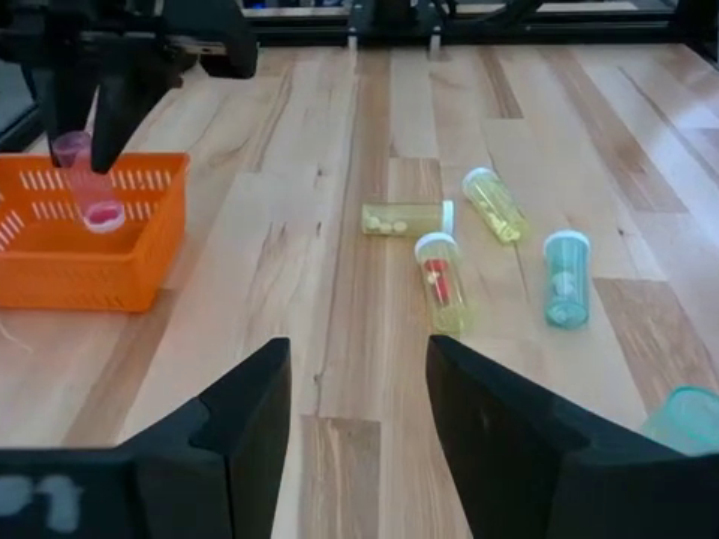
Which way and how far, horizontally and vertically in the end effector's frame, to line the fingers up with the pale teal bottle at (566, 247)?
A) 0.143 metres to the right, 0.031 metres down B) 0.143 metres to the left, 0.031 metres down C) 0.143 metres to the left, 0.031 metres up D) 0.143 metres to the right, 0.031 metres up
A
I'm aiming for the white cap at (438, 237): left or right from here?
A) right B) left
A
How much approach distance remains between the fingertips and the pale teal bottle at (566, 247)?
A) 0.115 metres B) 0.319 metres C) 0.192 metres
C
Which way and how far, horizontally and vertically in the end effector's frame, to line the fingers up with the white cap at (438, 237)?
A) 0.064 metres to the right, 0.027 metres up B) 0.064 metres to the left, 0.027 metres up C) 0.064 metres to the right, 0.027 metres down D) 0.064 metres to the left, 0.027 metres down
C
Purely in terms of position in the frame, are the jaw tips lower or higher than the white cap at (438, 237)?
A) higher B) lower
B
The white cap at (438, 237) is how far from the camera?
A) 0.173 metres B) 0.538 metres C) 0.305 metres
C
